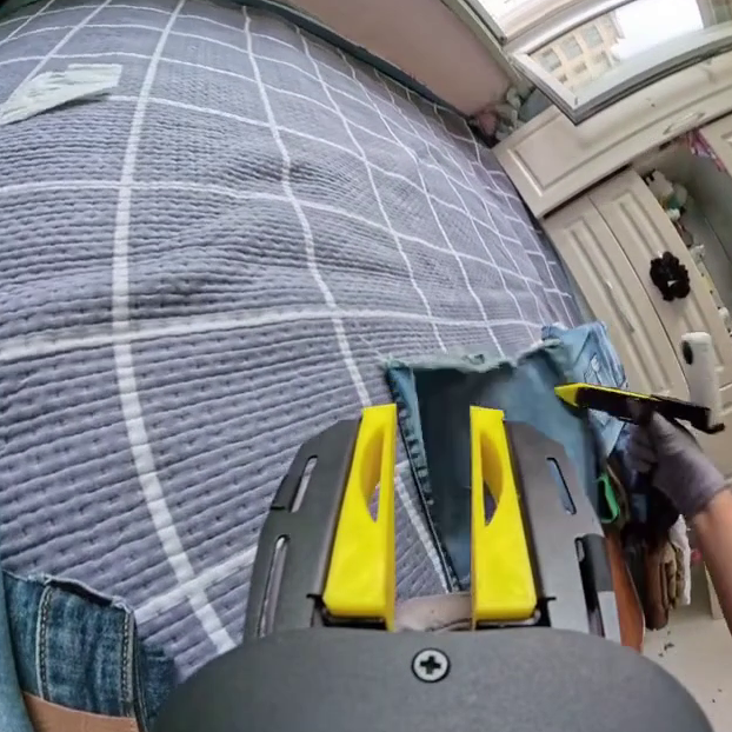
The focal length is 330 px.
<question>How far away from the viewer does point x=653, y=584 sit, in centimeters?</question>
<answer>82.0</answer>
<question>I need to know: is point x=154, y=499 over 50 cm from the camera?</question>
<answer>No</answer>
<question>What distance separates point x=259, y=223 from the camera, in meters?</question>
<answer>0.501</answer>
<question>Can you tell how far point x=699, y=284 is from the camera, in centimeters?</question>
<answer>132.9</answer>
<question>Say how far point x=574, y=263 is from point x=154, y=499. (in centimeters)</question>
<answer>243.5</answer>
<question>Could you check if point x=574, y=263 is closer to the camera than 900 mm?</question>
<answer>No</answer>
